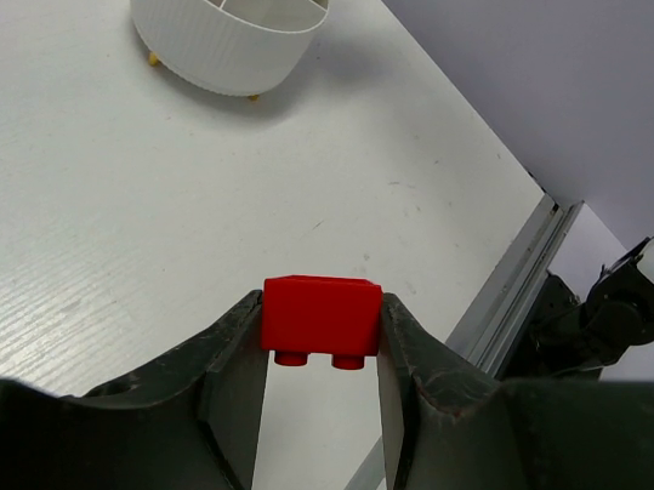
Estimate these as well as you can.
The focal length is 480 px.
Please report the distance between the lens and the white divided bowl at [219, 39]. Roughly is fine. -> 14 in.
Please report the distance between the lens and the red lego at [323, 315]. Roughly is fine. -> 5 in.
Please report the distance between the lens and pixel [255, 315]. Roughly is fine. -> 5 in.
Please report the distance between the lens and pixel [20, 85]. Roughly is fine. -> 13 in.
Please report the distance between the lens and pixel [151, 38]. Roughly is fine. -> 15 in.
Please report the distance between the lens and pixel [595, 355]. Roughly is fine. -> 17 in.
